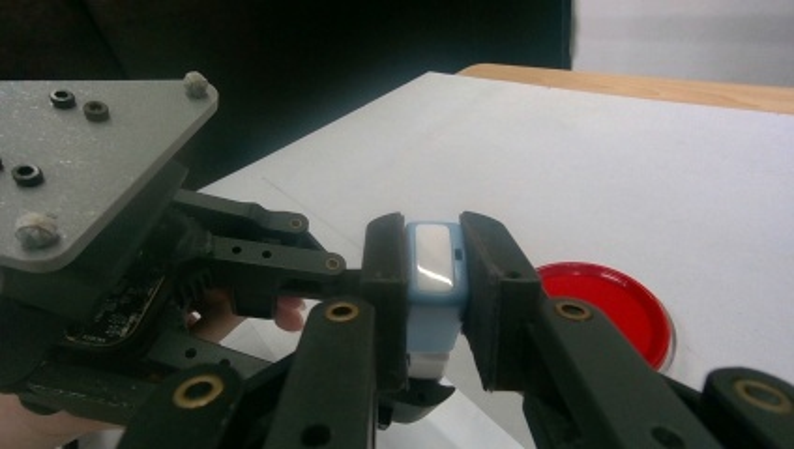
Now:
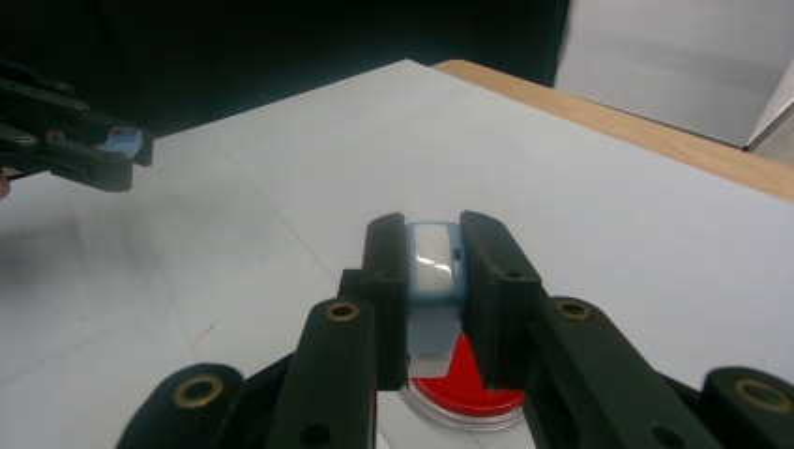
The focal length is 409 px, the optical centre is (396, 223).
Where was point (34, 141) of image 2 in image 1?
moved
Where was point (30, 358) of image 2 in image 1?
hidden
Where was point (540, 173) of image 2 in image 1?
[596, 147]
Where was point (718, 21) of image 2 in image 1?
out of view
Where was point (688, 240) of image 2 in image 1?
[783, 183]
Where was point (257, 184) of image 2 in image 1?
[312, 207]
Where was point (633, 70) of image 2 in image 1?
[652, 48]
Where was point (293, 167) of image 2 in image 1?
[343, 186]
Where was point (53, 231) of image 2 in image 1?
hidden
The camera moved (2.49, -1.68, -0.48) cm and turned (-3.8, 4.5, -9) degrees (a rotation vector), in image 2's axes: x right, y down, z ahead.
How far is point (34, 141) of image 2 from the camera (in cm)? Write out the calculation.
In image 1: it moved, so can't triangulate
Depth by eye ≈ 21.2 cm
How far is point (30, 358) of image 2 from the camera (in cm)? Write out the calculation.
In image 1: hidden, so can't triangulate
Depth by eye ≈ 23.7 cm
